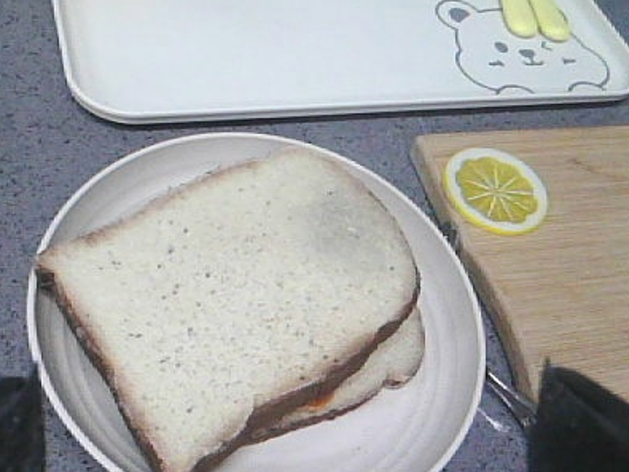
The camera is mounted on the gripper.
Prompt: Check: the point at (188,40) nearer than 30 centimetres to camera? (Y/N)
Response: N

